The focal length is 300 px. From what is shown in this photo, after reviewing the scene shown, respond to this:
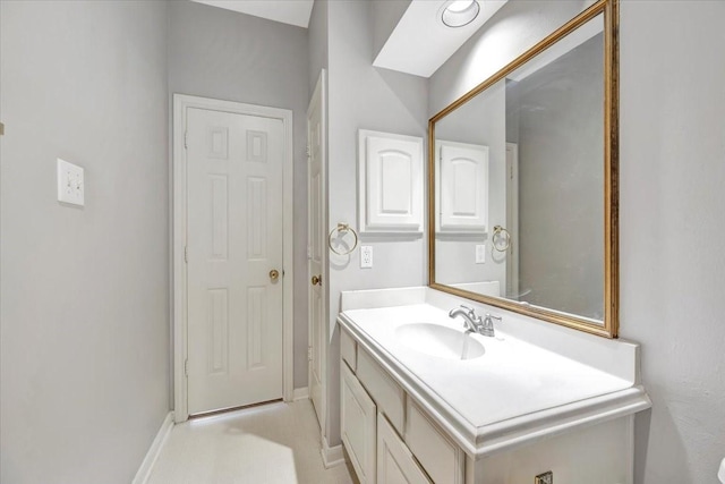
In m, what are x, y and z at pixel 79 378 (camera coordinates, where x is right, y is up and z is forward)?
(-0.92, -0.44, 0.96)

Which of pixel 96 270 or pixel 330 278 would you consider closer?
pixel 96 270

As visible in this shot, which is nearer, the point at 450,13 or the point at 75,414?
the point at 75,414

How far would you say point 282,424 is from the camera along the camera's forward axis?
1929 millimetres

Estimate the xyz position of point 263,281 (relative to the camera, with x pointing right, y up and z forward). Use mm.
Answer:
(-716, -286, 2131)

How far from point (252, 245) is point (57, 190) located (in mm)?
1263

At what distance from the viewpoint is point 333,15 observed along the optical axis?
5.09 ft

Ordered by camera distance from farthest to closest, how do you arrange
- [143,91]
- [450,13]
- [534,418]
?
1. [143,91]
2. [450,13]
3. [534,418]

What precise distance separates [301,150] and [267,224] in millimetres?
615

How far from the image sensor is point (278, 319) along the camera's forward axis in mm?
2172

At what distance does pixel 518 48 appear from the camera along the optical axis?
113cm

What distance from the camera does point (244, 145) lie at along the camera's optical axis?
207 centimetres

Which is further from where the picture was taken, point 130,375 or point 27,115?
point 130,375

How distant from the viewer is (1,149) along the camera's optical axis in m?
0.67

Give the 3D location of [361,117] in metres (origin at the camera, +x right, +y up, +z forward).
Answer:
(0.00, 0.68, 1.60)

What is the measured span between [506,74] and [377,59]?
70 centimetres

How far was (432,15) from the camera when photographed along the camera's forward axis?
1.28m

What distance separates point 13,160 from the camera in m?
0.70

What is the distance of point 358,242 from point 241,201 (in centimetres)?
99

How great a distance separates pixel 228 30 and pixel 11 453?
7.90 ft

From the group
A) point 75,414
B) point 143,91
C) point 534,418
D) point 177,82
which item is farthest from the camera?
point 177,82

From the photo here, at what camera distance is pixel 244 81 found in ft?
6.85

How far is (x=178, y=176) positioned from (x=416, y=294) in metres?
1.70
